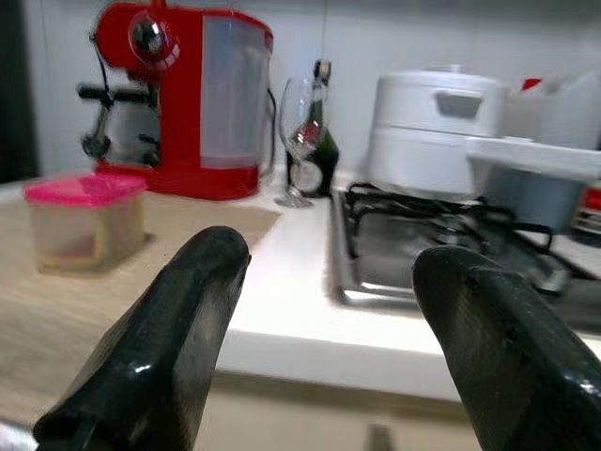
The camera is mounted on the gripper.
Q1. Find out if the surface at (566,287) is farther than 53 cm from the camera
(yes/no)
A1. no

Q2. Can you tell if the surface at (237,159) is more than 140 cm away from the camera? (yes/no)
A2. no

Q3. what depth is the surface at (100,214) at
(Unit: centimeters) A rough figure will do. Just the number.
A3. 29

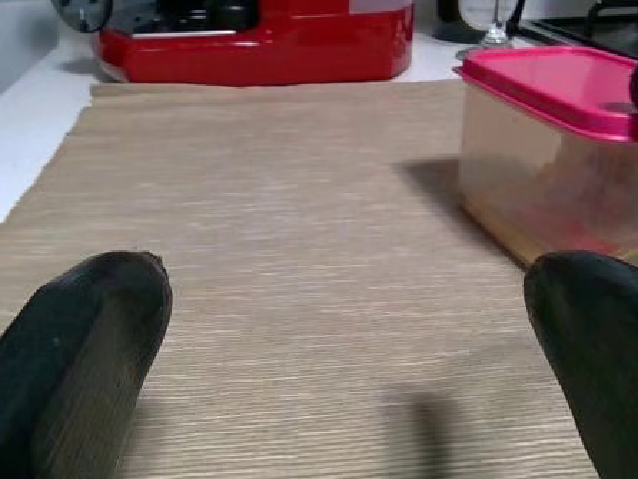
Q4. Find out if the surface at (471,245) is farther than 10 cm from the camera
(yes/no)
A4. yes

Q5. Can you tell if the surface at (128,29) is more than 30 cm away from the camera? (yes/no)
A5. yes

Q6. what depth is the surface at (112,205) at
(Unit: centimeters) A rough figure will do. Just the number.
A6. 27

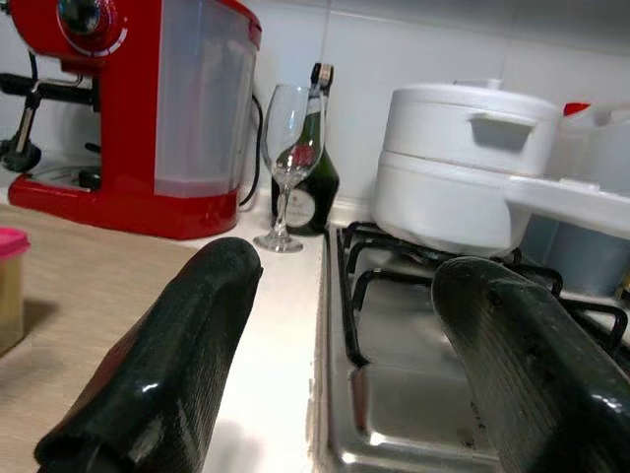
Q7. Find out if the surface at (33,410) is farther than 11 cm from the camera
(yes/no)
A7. yes

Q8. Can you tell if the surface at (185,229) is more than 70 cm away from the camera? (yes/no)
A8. no

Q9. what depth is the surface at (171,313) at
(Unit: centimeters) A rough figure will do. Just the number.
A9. 6

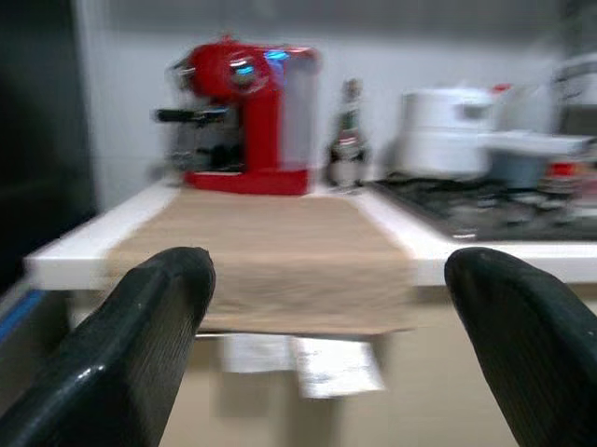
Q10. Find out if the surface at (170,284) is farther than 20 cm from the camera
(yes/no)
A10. no

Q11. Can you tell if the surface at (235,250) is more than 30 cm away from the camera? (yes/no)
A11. yes

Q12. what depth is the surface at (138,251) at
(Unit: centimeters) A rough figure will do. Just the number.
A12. 40

